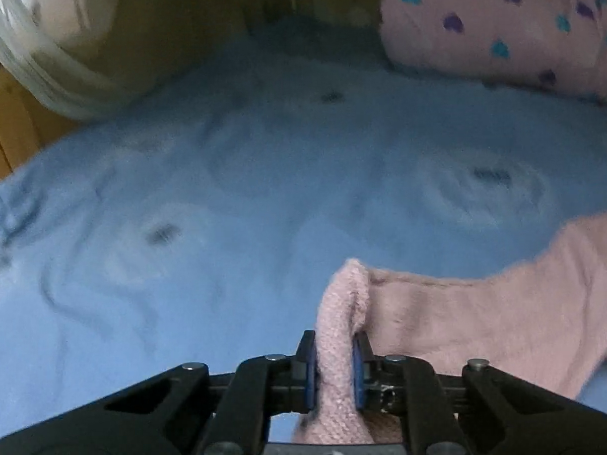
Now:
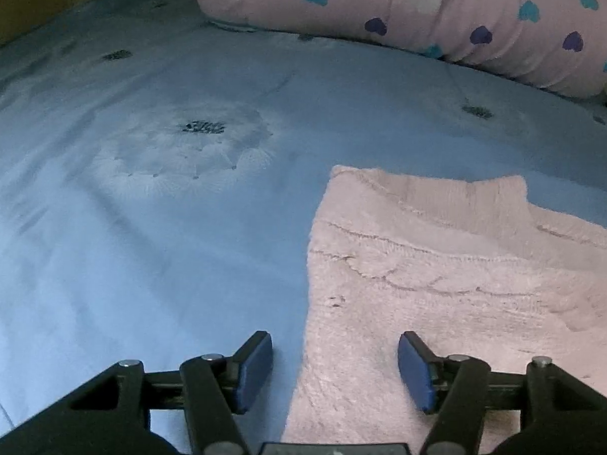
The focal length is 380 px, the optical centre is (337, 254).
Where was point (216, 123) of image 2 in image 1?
[500, 172]
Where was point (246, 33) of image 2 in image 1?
[437, 79]
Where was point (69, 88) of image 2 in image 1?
[316, 127]
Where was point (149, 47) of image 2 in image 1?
[360, 90]
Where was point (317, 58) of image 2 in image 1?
[517, 108]
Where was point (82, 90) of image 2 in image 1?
[335, 130]
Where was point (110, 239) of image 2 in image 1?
[492, 262]
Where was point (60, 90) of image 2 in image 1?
[305, 128]
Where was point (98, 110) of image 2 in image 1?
[379, 152]
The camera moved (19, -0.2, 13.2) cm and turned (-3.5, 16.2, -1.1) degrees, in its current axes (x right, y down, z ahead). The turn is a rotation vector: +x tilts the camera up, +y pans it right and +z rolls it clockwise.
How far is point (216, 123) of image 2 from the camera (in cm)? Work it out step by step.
Match in image 1: (500, 172)
Lens distortion: too large to triangulate
Estimated depth ≈ 33.1 cm
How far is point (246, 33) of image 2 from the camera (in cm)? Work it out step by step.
Match in image 1: (437, 79)
Lens distortion: too large to triangulate
Estimated depth ≈ 63.2 cm
